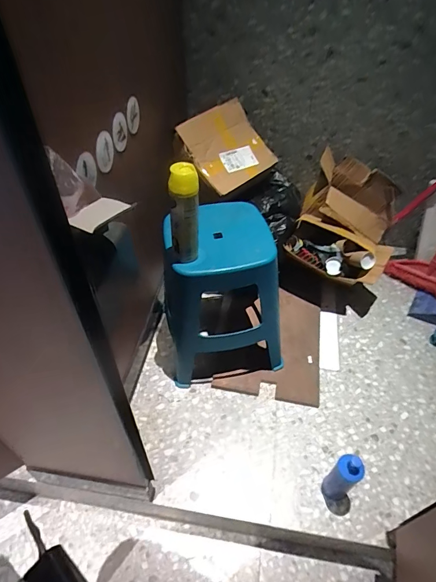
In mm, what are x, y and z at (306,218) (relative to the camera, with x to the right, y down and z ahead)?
(307, -251, 1310)

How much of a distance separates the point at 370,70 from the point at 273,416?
1.063 metres

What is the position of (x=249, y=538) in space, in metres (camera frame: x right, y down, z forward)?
(0.086, 0.671, 1.022)

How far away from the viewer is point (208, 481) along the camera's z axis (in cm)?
100.1

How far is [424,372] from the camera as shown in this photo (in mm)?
1214

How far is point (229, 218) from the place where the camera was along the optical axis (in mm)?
1021

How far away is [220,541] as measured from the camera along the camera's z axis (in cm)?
102.0

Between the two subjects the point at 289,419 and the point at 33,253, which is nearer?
the point at 33,253

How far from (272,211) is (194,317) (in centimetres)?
49.4

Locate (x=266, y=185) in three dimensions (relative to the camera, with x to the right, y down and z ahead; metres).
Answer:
(0.171, -0.368, 1.321)

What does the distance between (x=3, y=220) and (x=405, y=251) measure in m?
1.502

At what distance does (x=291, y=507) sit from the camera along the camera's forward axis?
0.960 meters

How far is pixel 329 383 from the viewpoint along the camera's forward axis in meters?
1.191

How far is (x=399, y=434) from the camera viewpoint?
3.548 ft

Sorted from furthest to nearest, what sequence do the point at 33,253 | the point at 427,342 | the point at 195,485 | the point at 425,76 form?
the point at 427,342
the point at 425,76
the point at 195,485
the point at 33,253

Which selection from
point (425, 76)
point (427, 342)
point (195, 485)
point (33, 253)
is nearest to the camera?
point (33, 253)

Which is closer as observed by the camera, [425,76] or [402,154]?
[425,76]

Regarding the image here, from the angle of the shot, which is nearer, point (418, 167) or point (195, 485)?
point (195, 485)

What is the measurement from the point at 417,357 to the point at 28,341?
117.3cm

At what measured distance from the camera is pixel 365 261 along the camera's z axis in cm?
125.0

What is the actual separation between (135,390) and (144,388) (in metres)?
0.029

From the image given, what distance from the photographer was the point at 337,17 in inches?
41.26

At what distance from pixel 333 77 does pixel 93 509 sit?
1.457 m
